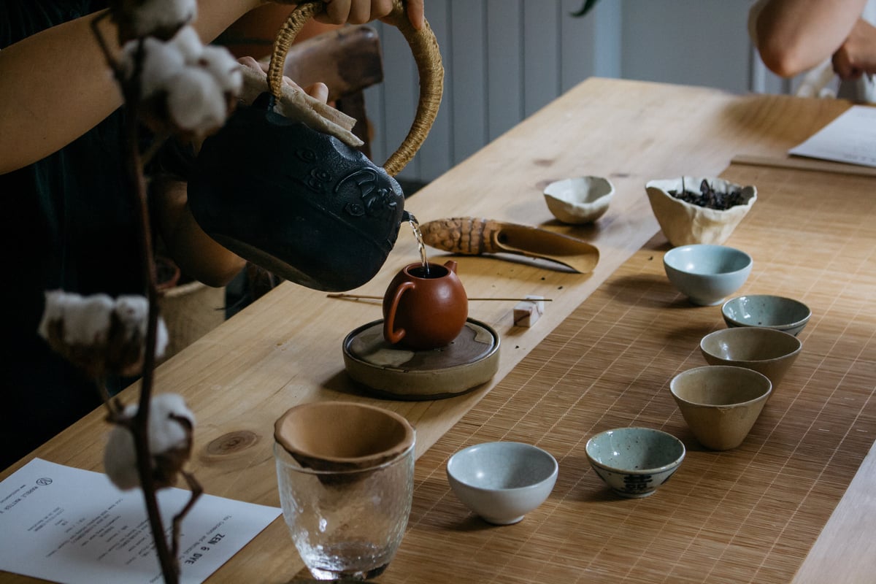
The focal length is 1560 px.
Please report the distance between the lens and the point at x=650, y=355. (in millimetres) about 1245 mm
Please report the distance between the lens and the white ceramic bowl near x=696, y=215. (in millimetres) about 1412 mm
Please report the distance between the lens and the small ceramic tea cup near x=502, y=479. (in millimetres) about 1059 mm
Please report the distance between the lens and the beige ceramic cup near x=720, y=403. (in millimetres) about 1139 mm
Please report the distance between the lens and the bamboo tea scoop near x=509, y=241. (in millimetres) about 1453 mm
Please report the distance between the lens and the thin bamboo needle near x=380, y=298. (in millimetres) about 1354 mm
